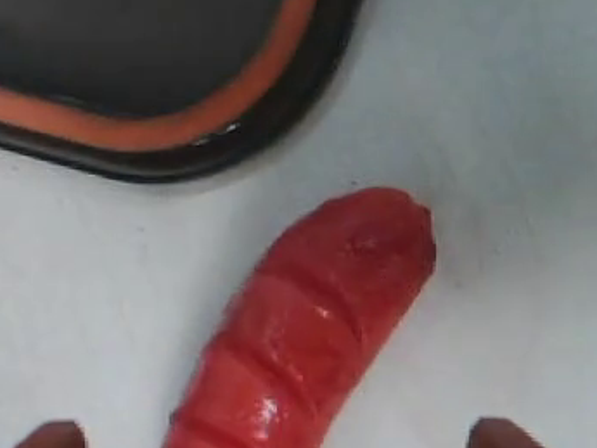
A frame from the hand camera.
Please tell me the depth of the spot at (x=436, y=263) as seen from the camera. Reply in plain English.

From where the picture was taken, the spot at (x=436, y=263) is about 164 mm away.

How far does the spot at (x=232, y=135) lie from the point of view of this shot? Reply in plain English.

From the viewpoint of this photo, the spot at (x=232, y=135) is 164 mm away.

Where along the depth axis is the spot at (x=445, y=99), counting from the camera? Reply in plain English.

The spot at (x=445, y=99) appears at a camera distance of 165 mm.

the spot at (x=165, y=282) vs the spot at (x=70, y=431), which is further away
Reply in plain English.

In this photo, of the spot at (x=165, y=282) and the spot at (x=70, y=431), the more distant one is the spot at (x=165, y=282).

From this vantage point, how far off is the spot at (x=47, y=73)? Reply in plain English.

The camera sees the spot at (x=47, y=73) at a depth of 185 mm.

